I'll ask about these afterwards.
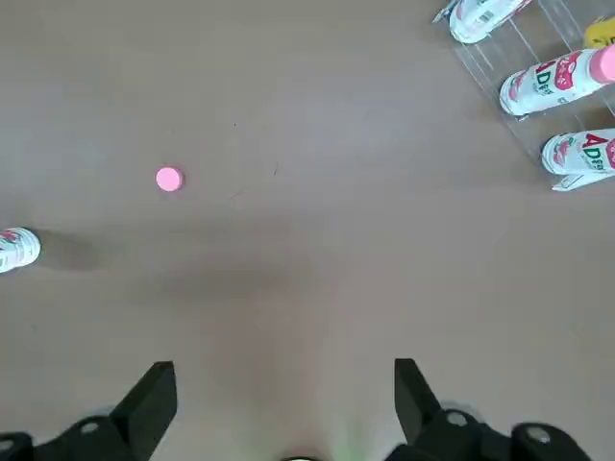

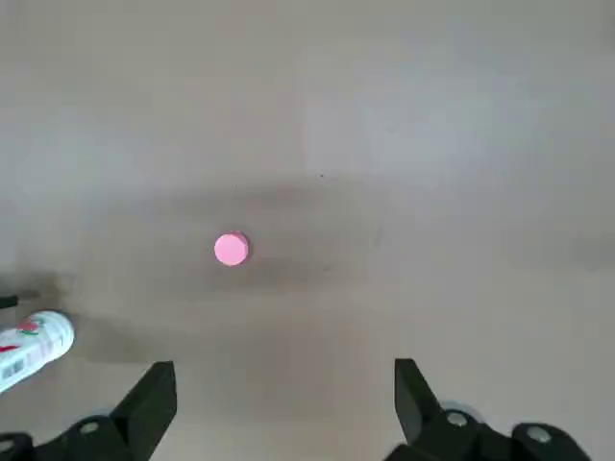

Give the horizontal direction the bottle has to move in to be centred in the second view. right
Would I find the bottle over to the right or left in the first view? left
